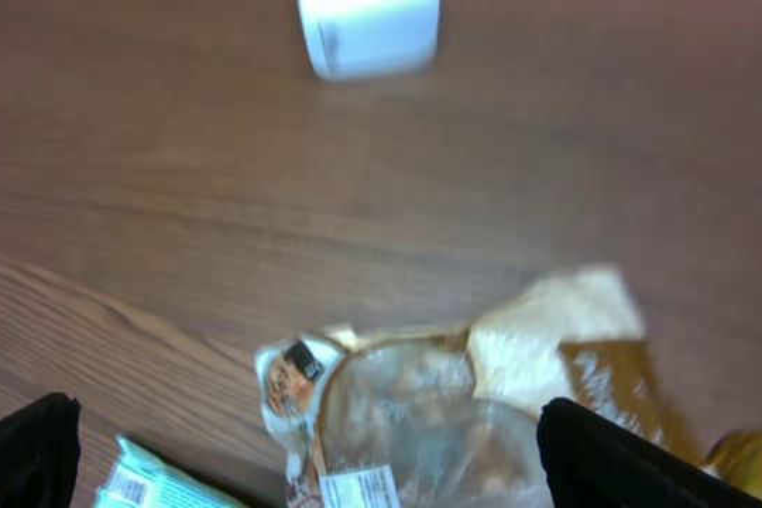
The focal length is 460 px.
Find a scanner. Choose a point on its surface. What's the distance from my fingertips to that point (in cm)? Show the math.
Where the fingertips would meet: at (319, 420), depth ≈ 9.5 cm
Scanner: at (367, 35), depth ≈ 30.5 cm
Forward = object depth − fingertip depth = 30.5 − 9.5 = 21.0 cm
Right of the fingertips ≈ 3.2 cm
Down from the fingertips ≈ -18.0 cm
Distance = √(forward² + right² + down²) = √(21.0² + 3.2² + (-18.0)²) = 27.8 cm
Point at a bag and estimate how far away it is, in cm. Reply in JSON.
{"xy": [438, 415], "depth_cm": 24.4}
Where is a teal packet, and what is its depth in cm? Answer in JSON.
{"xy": [162, 484], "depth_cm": 26.5}
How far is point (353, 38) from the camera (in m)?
0.31
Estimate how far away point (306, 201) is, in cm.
32.2
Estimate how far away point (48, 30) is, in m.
0.40
